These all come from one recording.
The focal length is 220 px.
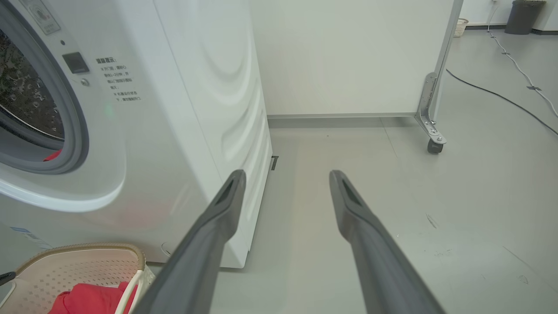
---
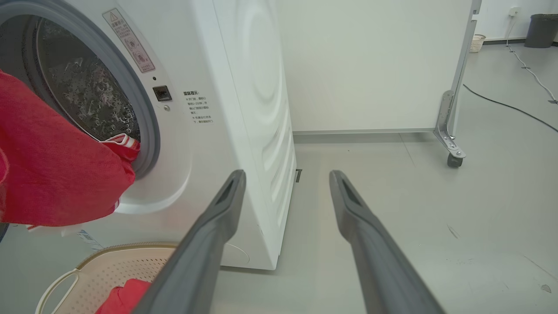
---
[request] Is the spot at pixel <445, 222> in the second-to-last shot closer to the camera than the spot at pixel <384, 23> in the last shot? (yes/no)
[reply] yes
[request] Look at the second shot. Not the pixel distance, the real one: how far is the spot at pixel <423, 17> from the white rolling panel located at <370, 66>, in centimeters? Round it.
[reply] 20
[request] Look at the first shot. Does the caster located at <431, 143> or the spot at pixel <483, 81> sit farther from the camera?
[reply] spot at pixel <483, 81>
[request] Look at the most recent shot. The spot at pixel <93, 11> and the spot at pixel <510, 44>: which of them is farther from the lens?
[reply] spot at pixel <510, 44>
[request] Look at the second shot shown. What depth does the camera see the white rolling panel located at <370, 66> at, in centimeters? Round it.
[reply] 76
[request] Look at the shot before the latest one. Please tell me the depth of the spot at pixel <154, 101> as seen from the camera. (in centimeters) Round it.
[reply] 22
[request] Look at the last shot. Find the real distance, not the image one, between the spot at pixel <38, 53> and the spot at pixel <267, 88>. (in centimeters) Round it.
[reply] 44
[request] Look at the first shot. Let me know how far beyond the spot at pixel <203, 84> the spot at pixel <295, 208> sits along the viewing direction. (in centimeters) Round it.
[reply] 33
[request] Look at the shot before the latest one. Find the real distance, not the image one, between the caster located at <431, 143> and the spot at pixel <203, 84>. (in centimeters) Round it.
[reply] 76
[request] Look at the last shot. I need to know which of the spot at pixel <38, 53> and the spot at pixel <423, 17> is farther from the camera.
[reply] spot at pixel <423, 17>
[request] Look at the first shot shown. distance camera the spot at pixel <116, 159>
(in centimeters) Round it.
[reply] 31
